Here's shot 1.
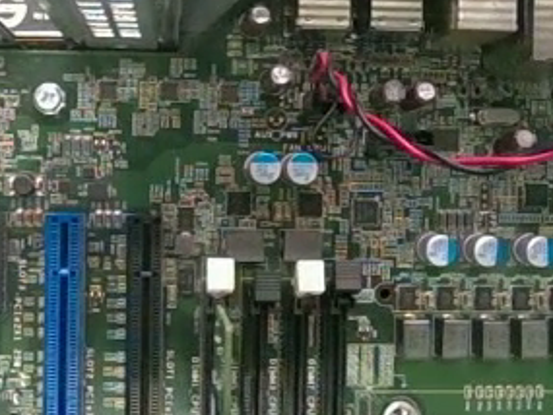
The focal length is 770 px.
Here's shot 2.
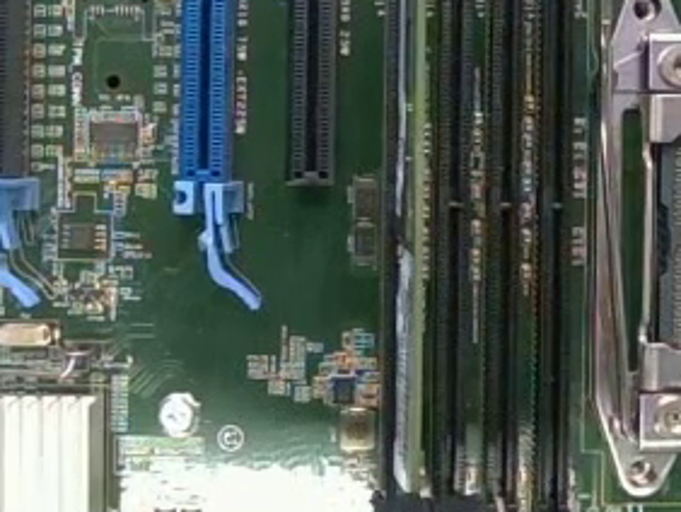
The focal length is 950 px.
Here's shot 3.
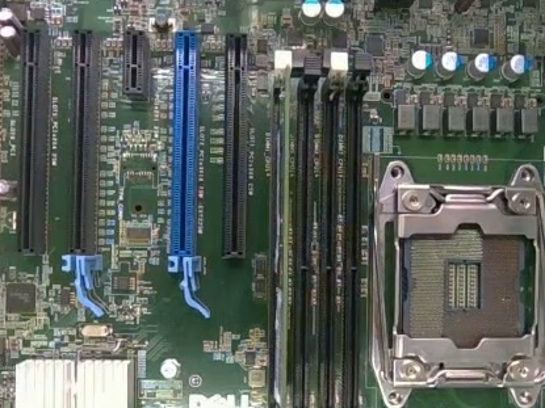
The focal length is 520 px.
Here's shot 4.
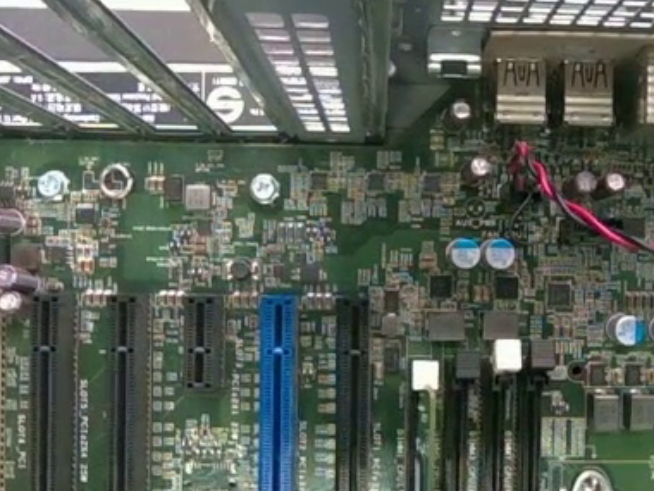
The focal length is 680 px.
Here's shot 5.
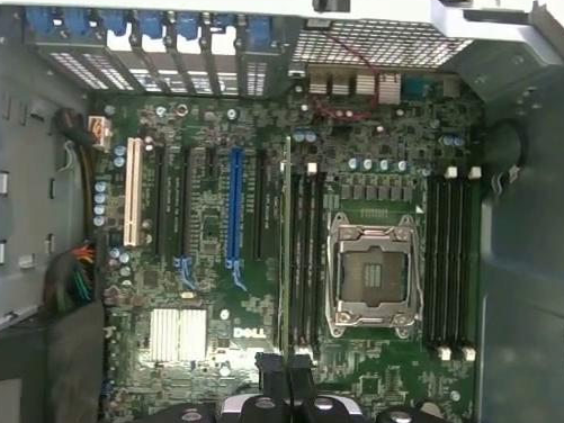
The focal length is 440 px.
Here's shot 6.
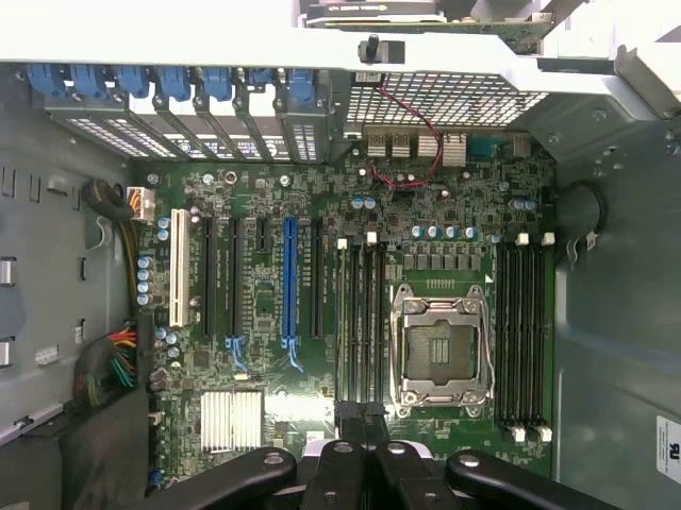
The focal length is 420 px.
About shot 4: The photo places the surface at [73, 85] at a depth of 5.8 inches.
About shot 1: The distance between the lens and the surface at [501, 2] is 7.1 inches.
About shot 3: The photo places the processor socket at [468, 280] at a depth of 8.4 inches.
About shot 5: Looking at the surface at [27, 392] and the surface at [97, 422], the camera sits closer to the surface at [27, 392].
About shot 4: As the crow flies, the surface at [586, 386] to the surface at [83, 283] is 5.7 inches.
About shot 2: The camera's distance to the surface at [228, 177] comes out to 7.4 inches.
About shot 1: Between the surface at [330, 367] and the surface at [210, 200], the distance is 2.1 inches.
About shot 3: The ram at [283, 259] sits 8.4 inches from the camera.
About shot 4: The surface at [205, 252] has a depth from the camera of 7.7 inches.
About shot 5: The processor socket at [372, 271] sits 14.6 inches from the camera.
